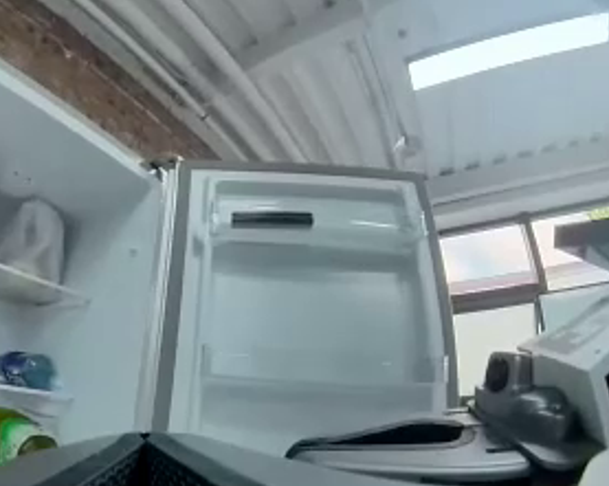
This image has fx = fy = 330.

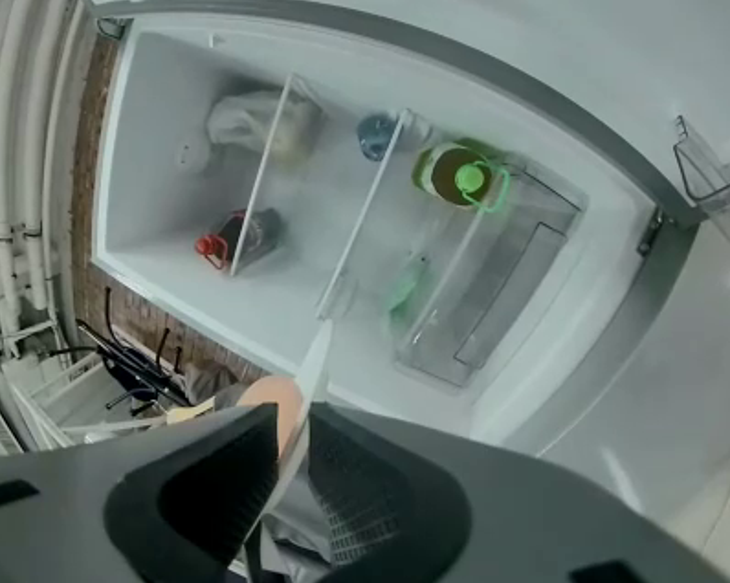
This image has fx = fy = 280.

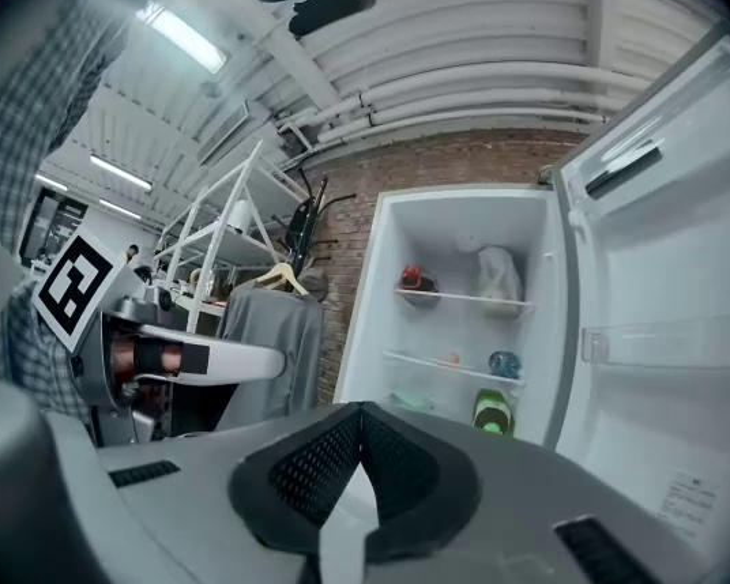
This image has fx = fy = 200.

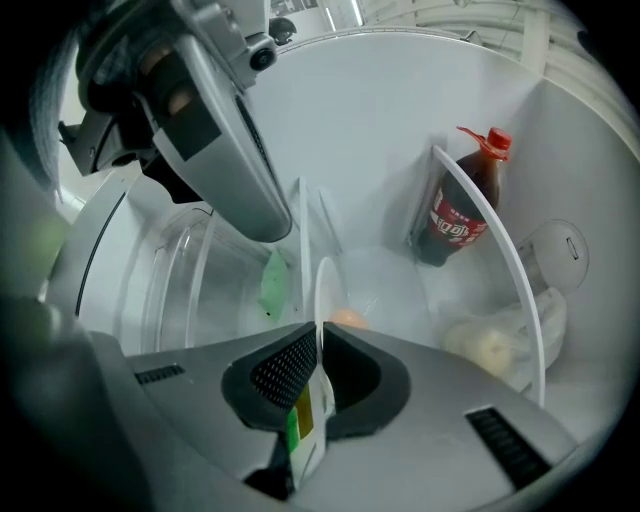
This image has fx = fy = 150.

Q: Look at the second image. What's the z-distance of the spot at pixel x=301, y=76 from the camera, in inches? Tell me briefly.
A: Estimated at 14.9 in.
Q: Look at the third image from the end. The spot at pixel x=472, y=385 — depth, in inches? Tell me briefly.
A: 19.9 in from the camera.
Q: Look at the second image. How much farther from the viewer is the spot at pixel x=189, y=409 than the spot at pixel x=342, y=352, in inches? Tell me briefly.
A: It's 5.1 in farther away.
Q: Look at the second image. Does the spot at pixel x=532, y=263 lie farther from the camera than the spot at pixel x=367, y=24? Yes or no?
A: yes
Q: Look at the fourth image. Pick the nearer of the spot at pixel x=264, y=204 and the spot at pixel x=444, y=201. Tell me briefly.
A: Should be the spot at pixel x=264, y=204.
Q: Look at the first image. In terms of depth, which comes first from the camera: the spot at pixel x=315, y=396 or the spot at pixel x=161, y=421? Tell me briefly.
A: That's the spot at pixel x=161, y=421.
